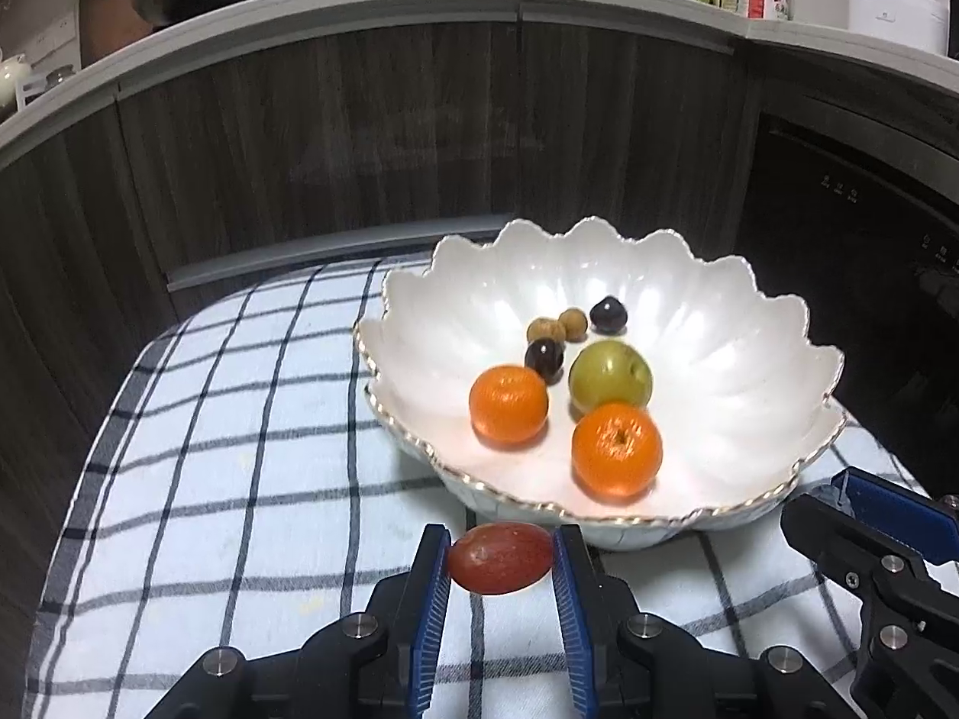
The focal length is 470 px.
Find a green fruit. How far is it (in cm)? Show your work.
Pixel: (605, 373)
Opposite edges: (568, 379), (650, 370)
Apparent size = sqrt((650 - 568)^2 + (379 - 370)^2) = 82 px
Real size ≈ 4.7 cm
Depth = focal length * real size / apparent size = 470 * 4.7 / 82 = 26.9 cm
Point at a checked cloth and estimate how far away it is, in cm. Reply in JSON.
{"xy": [240, 507], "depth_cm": 23.4}
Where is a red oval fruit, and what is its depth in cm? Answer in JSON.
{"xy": [495, 559], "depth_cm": 11.0}
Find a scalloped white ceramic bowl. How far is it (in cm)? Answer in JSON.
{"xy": [745, 407], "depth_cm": 27.4}
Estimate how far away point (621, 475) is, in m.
0.217
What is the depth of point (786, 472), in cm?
18.2
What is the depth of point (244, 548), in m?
0.216
